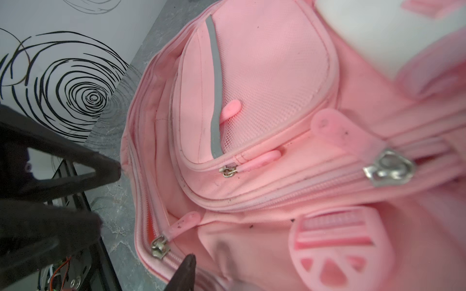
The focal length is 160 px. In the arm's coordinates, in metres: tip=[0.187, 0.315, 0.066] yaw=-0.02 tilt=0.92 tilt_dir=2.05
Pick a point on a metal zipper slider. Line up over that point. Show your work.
Metal zipper slider: at (392, 170)
Where the gripper would land: (230, 240)
Offset right in the picture ≈ 0.074 m
Offset up in the picture ≈ 0.029 m
Picture right, in the arm's axes = (cos(yaw), sin(yaw)) = (cos(-0.02), sin(-0.02)) = (1.000, -0.020)
Picture up, in the arm's axes = (-sin(yaw), cos(yaw)) = (0.020, 1.000)
Move = offset right × picture right + offset up × picture up = 0.074 × (1.000, -0.020) + 0.029 × (0.020, 1.000) = (0.075, 0.028) m
Target = tip + move = (0.187, 0.315) + (0.075, 0.028) = (0.262, 0.343) m
Length of the move = √(0.075² + 0.028²) = 0.080 m
Lined up before the move (within 0.02 m)? 0.080 ≥ 0.02, so no
